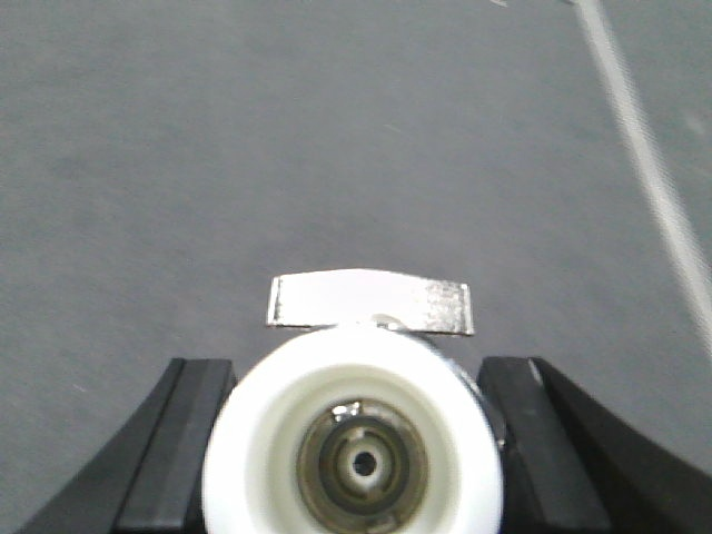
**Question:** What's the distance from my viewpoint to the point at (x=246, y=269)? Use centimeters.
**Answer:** 48.3 cm

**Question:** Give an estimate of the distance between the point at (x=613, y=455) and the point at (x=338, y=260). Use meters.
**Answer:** 0.416 m

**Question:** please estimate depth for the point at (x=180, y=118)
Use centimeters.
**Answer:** 57.5 cm

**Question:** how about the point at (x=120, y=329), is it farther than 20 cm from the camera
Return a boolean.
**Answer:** true

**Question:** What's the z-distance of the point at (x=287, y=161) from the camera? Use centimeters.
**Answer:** 55.2 cm

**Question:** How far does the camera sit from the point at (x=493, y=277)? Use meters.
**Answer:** 0.495 m

